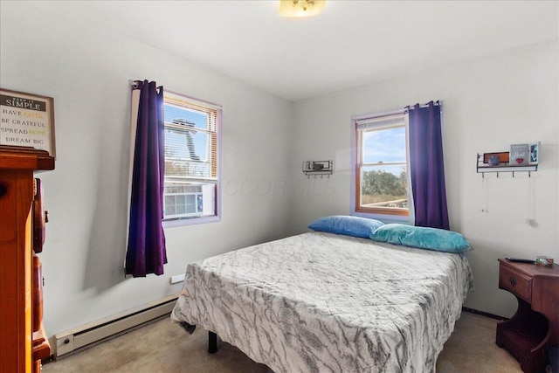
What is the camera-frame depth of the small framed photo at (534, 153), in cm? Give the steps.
Opposite edges: (534, 142), (534, 164)
True size across the line of sight ≈ 18.9 cm
Size in pixels = 164 − 142 = 22 px
Focal length ≈ 270 px
Depth = focal length × true size / size in pixels = 270 × 18.9 / 22 = 232.0 cm
